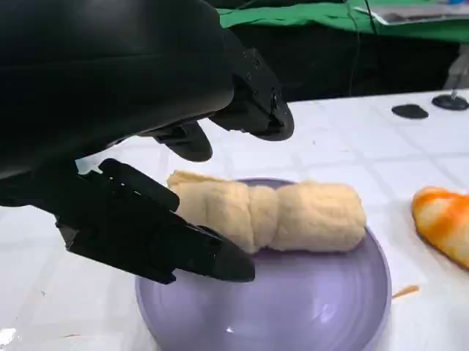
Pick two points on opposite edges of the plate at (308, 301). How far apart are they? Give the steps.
True size ~ 17.3 cm
Opposite edges: (150, 331), (390, 286)
Size in pixels = sqrt((390 - 150)**2 + (331 - 286)**2) = 244 px
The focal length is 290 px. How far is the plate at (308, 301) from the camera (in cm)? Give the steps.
Distance = focal length * true size / size in pixels = 290 * 17.3 / 244 = 20.6 cm
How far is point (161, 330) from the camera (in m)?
0.198
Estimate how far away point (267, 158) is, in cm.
40.2
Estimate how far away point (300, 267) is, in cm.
24.9
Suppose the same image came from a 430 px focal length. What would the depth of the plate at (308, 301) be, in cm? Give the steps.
Distance = focal length * true size / size in pixels = 430 * 17.3 / 244 = 30.5 cm
